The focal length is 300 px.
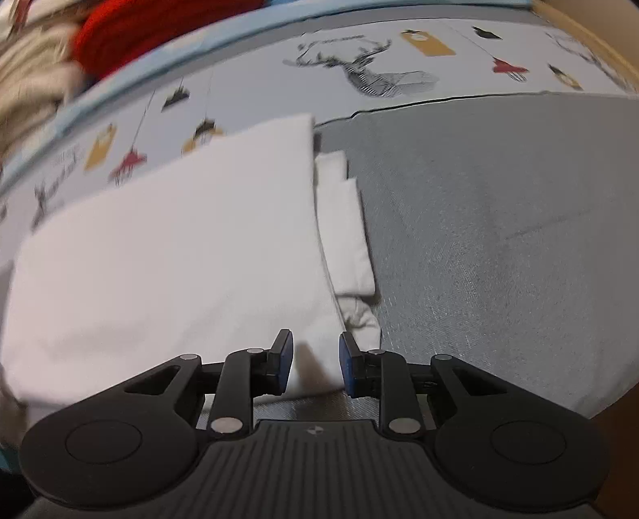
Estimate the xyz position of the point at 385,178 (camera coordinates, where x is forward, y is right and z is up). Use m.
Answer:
(0.291, 0.066, 0.081)

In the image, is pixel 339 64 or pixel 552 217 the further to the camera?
pixel 339 64

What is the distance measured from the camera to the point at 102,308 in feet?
0.778

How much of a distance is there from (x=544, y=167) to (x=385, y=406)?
34.9cm

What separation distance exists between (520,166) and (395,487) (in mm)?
345

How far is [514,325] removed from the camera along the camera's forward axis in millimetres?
202

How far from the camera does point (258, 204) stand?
0.274 m

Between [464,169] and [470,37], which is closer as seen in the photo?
[464,169]

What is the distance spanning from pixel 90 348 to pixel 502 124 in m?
0.529

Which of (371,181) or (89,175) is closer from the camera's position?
(371,181)

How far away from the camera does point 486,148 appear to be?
289mm

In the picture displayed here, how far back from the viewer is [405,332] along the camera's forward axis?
218 millimetres

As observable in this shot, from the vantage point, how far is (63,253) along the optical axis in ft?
0.891

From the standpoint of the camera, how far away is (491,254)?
0.237 m

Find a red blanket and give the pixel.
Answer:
(157, 20)

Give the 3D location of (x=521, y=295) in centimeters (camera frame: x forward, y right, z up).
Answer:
(21.1, 17.0, -2.9)

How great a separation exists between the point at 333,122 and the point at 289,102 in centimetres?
8.3

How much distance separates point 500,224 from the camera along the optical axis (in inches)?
9.75
